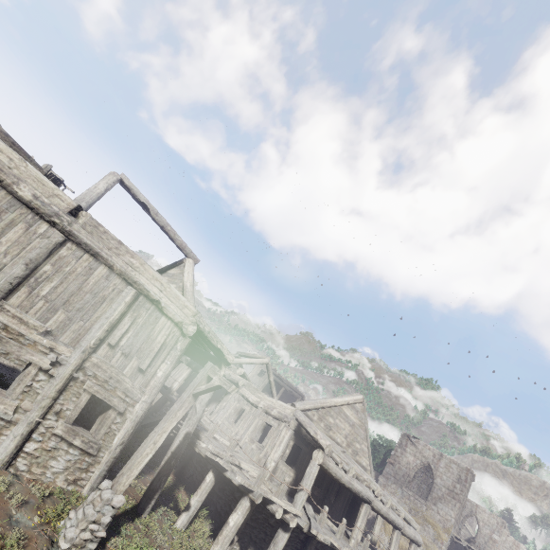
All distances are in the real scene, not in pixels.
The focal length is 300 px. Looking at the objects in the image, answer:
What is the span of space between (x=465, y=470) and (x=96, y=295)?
103 ft

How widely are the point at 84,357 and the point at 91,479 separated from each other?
11.6 ft

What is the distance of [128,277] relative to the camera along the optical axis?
8785mm

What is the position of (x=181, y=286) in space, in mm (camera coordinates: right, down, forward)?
(-3970, 520, 12679)

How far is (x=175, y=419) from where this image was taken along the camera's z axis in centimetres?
758

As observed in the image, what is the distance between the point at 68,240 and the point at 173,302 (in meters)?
3.36

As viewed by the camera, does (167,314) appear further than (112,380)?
Yes

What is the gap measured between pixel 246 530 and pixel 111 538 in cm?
664

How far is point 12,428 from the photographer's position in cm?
706

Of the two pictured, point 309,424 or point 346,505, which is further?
point 346,505

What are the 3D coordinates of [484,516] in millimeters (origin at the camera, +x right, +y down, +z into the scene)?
(27656, 32099, 39604)

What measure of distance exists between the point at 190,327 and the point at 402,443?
27.8m

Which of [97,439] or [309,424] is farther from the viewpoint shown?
[309,424]

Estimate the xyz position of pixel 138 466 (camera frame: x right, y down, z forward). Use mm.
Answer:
(-3304, 4644, 7091)

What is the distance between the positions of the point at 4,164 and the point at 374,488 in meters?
17.9

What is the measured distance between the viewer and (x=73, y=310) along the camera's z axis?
7.94 meters

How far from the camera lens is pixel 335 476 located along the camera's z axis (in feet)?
40.2

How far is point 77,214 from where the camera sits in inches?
322

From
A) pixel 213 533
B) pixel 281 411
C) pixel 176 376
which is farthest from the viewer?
pixel 176 376

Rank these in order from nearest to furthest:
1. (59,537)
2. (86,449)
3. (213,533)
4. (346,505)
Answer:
1. (59,537)
2. (86,449)
3. (213,533)
4. (346,505)

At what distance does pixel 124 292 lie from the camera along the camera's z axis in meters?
8.76

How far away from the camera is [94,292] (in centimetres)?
826

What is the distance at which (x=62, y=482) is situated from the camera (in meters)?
7.75
